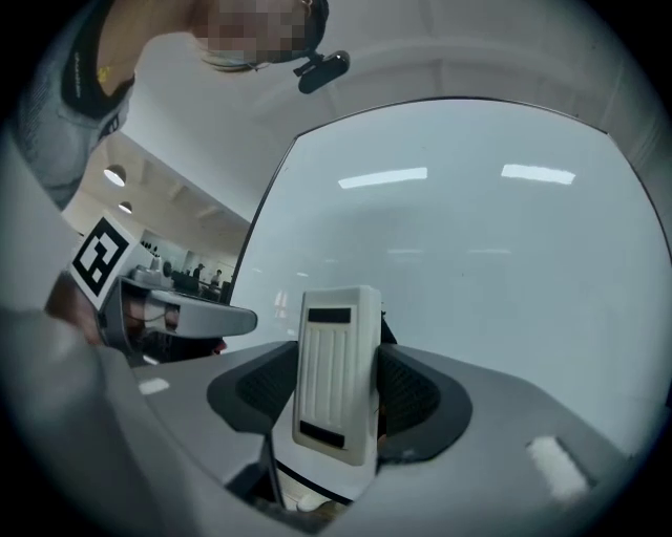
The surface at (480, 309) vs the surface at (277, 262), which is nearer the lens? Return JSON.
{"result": "surface at (480, 309)"}
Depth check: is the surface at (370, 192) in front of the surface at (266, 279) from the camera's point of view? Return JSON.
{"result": true}
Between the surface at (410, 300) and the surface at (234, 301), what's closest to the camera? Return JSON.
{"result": "surface at (410, 300)"}
